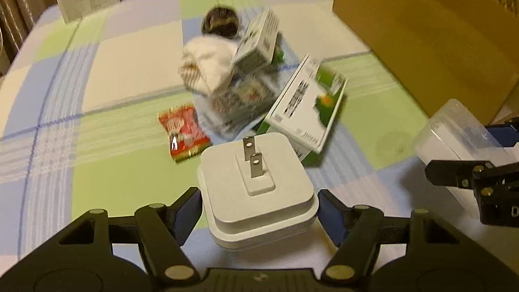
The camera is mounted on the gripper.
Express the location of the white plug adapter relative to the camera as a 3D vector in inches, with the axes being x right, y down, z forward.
(-0.1, 1.1, 5.1)
